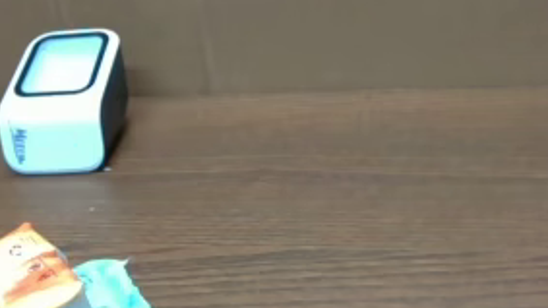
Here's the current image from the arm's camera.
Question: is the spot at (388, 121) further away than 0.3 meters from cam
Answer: yes

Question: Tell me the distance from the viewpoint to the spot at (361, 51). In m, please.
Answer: ~0.603 meters

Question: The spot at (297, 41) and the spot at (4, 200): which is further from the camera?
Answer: the spot at (297, 41)

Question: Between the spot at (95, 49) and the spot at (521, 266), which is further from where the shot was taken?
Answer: the spot at (95, 49)

